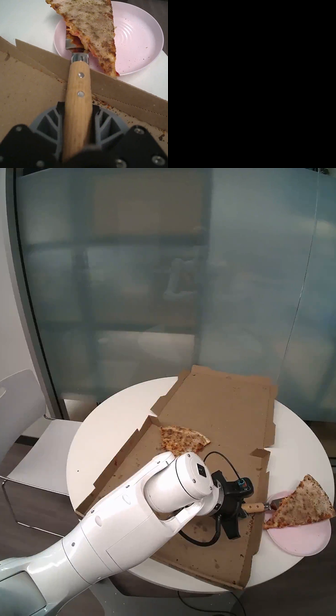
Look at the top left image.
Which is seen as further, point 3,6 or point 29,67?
point 3,6

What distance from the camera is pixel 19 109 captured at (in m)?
0.166

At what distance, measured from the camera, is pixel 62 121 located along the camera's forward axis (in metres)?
0.107

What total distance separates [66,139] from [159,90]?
5.86 inches

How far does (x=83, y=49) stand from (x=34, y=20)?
182 mm

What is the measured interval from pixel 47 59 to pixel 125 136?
0.149 meters

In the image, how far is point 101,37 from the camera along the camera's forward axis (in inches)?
7.08

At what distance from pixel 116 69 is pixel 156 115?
0.281 feet

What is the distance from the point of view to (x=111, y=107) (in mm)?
166

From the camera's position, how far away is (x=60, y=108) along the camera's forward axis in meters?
0.112

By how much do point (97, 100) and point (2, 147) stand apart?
128 millimetres

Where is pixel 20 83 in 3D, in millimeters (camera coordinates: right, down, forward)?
(-99, 0, 189)

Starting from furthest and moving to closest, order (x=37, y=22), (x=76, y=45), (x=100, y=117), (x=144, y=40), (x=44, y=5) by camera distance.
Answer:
(x=44, y=5)
(x=37, y=22)
(x=144, y=40)
(x=76, y=45)
(x=100, y=117)

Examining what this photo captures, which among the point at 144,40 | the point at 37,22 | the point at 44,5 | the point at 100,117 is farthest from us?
the point at 44,5

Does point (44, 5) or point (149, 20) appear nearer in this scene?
point (149, 20)

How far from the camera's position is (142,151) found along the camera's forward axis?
6.4cm

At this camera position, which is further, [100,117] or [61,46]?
[61,46]

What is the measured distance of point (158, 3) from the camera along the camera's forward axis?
1.441 meters

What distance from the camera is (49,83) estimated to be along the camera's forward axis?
18.6cm

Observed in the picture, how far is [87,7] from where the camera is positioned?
8.38 inches

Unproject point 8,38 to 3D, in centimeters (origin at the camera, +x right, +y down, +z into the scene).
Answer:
(-17.2, -10.1, 25.8)

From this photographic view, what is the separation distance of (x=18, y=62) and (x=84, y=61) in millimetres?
134

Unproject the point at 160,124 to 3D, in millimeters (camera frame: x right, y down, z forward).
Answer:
(90, 49, 142)
